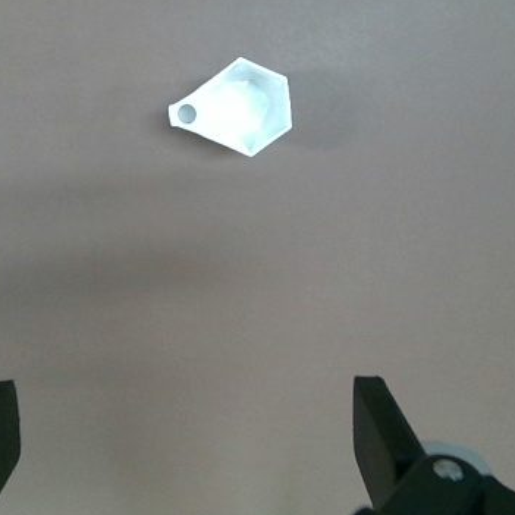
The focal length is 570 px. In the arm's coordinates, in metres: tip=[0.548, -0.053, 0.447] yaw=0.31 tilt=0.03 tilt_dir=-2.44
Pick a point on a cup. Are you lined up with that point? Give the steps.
Cup: at (235, 107)
Going straight down, the gripper lands at: (222, 182)
Offset right in the image ≈ 0.015 m
Offset up in the image ≈ 0.080 m
Image right, in the arm's axes = (cos(yaw), sin(yaw)) = (cos(0.31), sin(0.31)) = (0.952, 0.305)
Image up, in the arm's axes = (-sin(yaw), cos(yaw)) = (-0.305, 0.952)
Move = offset right × image right + offset up × image up = 0.015 × (0.952, 0.305) + 0.080 × (-0.305, 0.952) = (-0.010, 0.081) m
Target = tip + move = (0.548, -0.053) + (-0.010, 0.081) = (0.538, 0.028) m
Distance to move = √((-0.010)² + 0.081²) = 0.082 m
Lined up (within 0.02 m)? 0.082 ≥ 0.02, so no
